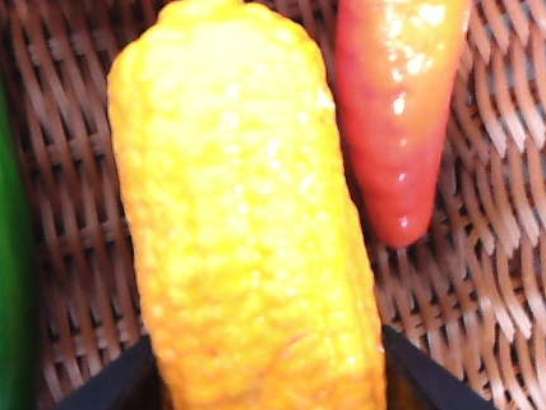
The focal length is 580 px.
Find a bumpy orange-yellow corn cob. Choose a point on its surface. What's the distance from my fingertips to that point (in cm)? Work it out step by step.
Where the fingertips would meet: at (278, 344), depth ≈ 12.3 cm
Bumpy orange-yellow corn cob: at (254, 273), depth ≈ 9.7 cm
Forward = object depth - fingertip depth = 9.7 - 12.3 = -2.6 cm
Right of the fingertips ≈ -0.4 cm
Down from the fingertips ≈ -1.8 cm
Distance = sqrt(forward^2 + right^2 + down^2) = sqrt((-2.6)^2 + (-0.4)^2 + (-1.8)^2) = 3.2 cm
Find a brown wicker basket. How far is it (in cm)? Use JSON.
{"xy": [535, 290], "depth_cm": 13.7}
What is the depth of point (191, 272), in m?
0.097
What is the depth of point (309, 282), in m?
0.099
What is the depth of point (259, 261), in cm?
9.7
